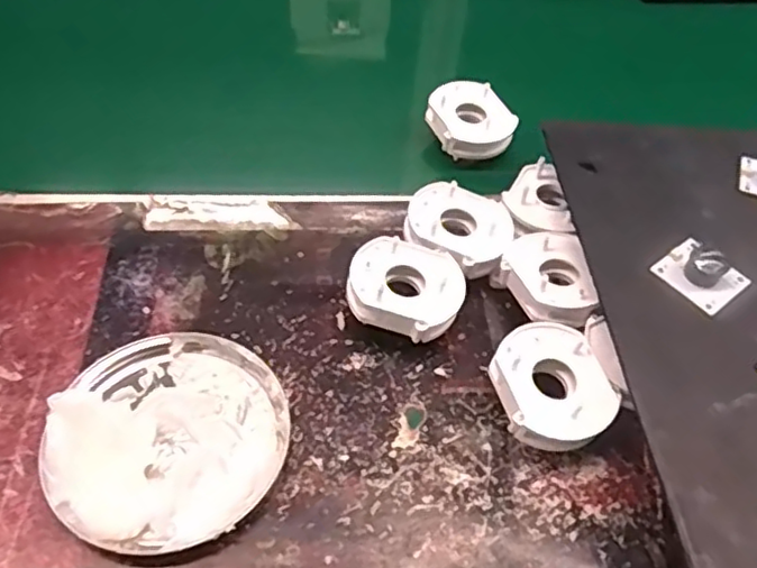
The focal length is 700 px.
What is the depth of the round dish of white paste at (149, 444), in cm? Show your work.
Opposite edges: (39, 442), (289, 442)
True size ≈ 13.5 cm
Apparent size = 289 − 39 = 250 px
Depth = focal length × true size ÷ apparent size = 700 × 13.5 ÷ 250 = 37.8 cm
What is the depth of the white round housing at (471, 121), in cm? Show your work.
Opposite edges: (424, 119), (519, 119)
True size ≈ 7.6 cm
Apparent size = 519 − 424 = 95 px
Depth = focal length × true size ÷ apparent size = 700 × 7.6 ÷ 95 = 56.0 cm
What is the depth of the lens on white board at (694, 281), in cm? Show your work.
Opposite edges: (671, 250), (735, 298)
True size ≈ 4.7 cm
Apparent size = √((735 − 671)² + (298 − 250)²) = 80 px
Depth = focal length × true size ÷ apparent size = 700 × 4.7 ÷ 80 = 41.1 cm
